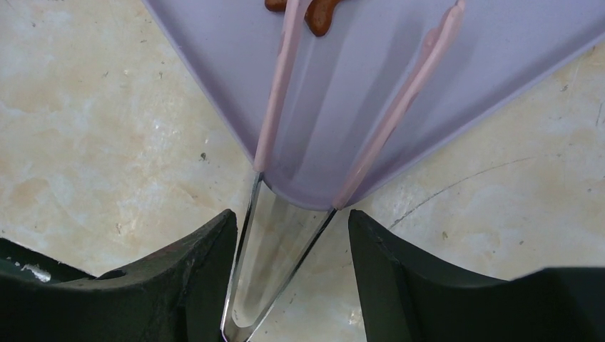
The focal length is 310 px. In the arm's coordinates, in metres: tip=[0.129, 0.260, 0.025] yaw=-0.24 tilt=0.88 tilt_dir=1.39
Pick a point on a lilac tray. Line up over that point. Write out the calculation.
Lilac tray: pixel (524, 35)
Where the gripper would land: (297, 211)
Gap right in the picture: about 0.114 m
Gap up in the picture: about 0.090 m
Picture right, in the arm's axes = (cos(yaw), sin(yaw)) = (cos(-0.24), sin(-0.24)) = (0.971, -0.238)
Picture up, in the arm's axes = (-sin(yaw), cos(yaw)) = (0.238, 0.971)
Move = gap right * picture right + gap up * picture up = 0.114 * (0.971, -0.238) + 0.090 * (0.238, 0.971) = (0.132, 0.060) m
Target = tip + move = (0.129, 0.260) + (0.132, 0.060) = (0.261, 0.320) m
Length of the move = sqrt(0.132^2 + 0.060^2) = 0.145 m
Already lined up (within 0.02 m)? 0.145 >= 0.02, so no
